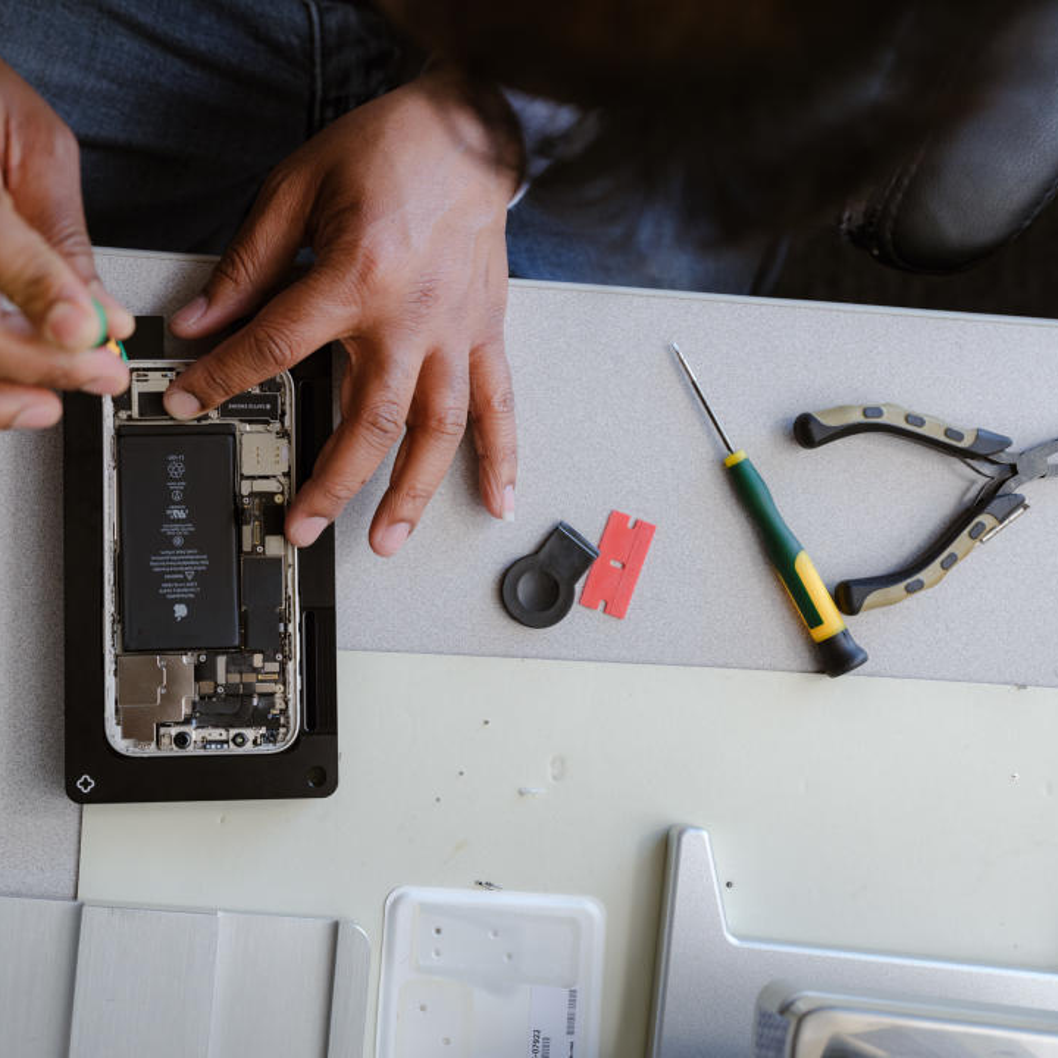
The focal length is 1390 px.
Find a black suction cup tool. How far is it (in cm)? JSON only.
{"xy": [547, 578], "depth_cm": 53.5}
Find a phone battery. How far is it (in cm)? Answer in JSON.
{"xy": [178, 540], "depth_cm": 52.0}
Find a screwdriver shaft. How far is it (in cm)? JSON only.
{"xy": [701, 397], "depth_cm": 54.1}
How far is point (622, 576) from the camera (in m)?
0.535
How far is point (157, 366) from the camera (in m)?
0.524
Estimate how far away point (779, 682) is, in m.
0.537
